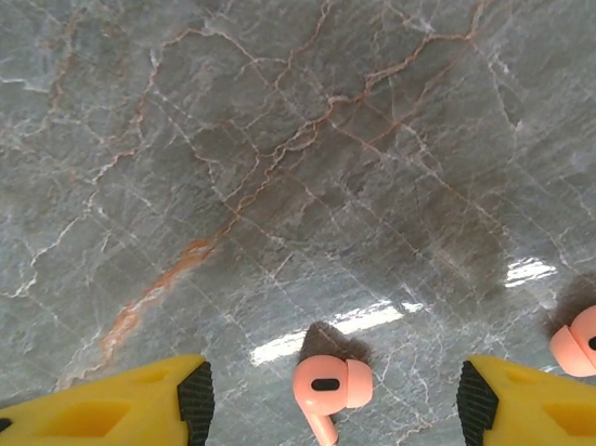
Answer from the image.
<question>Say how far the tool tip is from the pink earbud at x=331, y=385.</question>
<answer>19 millimetres</answer>
